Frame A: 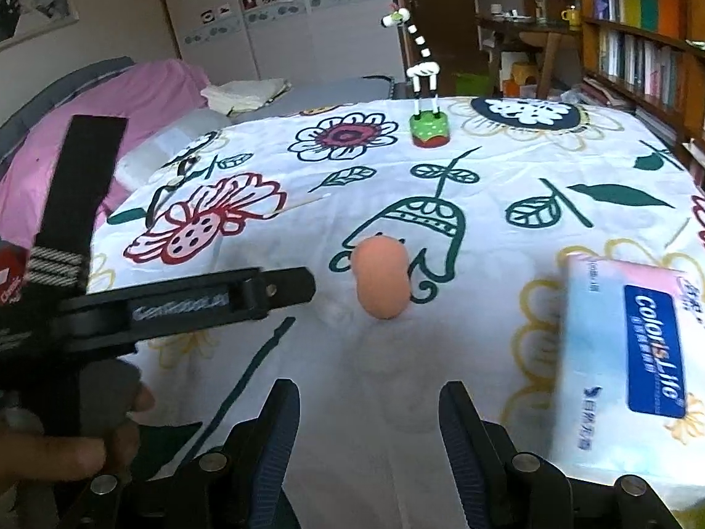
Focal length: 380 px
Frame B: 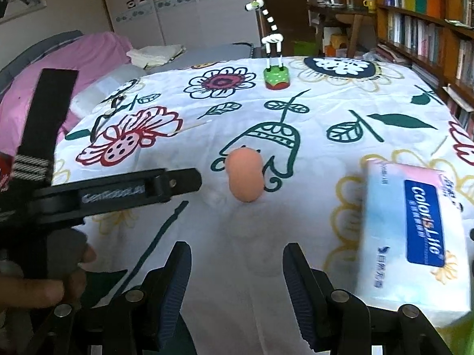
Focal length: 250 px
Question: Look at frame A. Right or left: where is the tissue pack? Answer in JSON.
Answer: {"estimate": "right"}

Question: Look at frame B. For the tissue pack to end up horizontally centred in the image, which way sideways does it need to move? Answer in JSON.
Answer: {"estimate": "left"}

